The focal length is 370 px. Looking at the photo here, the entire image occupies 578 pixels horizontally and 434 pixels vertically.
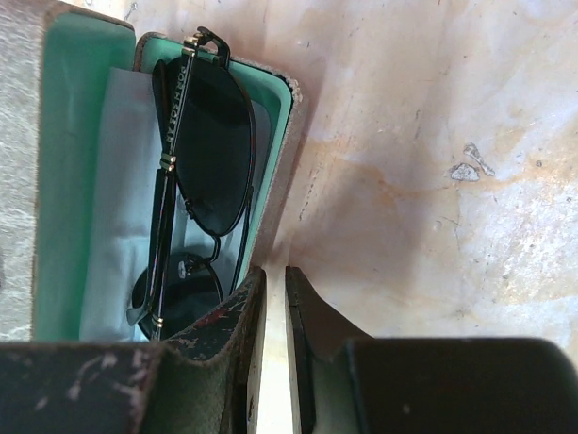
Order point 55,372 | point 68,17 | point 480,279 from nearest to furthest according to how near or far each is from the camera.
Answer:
point 55,372 < point 68,17 < point 480,279

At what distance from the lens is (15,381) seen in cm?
3.1

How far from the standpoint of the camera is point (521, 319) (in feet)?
0.403

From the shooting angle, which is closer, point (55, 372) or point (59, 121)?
point (55, 372)

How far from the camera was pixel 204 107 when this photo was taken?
0.121 metres

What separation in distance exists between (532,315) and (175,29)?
0.166 meters

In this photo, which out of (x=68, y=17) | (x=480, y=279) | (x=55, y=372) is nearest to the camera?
(x=55, y=372)

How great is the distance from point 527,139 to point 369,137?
0.155 feet

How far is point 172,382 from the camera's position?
3.7cm

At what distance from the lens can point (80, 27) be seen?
10.5cm

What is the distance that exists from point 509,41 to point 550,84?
17 mm

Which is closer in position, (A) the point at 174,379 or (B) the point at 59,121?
(A) the point at 174,379

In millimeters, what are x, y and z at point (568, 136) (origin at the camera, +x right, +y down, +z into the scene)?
(81, -23, 107)

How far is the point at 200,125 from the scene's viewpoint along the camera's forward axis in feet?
0.402

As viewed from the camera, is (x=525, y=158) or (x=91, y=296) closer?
(x=525, y=158)

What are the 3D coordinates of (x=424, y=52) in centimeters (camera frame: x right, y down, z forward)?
(4.2, -5.1, 11.5)

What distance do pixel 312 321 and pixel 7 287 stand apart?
0.095m

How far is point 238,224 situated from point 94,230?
0.052 meters

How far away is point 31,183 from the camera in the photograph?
10.2 cm

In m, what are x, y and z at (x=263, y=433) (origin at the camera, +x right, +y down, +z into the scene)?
(-0.013, 0.107, 0.179)

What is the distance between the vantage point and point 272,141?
0.130m

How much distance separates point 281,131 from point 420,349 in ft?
0.331

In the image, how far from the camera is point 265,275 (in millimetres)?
148
